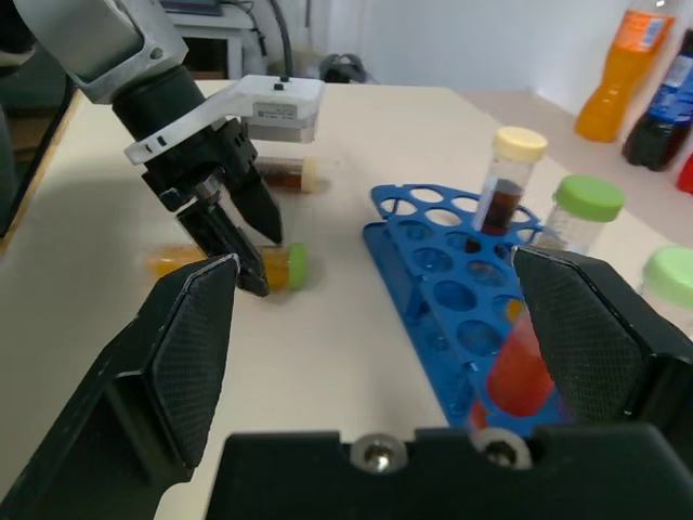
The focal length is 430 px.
Compare the depth of the rack @ x=444, y=271 and point x=151, y=99; which is closer to the camera?

That would be point x=151, y=99.

How far does point x=642, y=73 lie from the point of view of this shot? Roughly is fine.

The depth is 0.59 metres.

Is the separation between point x=350, y=153 and the camera under 1 metre?

yes

What is the distance between the camera and point x=558, y=289? Roughly is fine.

Roughly 0.08 metres.

Not the pixel distance, the real one: how far is point x=350, y=153 from the rack @ x=444, y=271? Roughly is fine.

Around 0.25 metres.

Please estimate how far point x=591, y=416 lies from point x=642, y=73. Roughly is fine.

About 0.70 metres, straight-line.

Depth to point x=611, y=482, please. Roughly is fine.

I'd say 0.04 metres.

Along the viewing direction, how far away is point x=591, y=416? Roughly is fine.

It's 0.07 metres away.

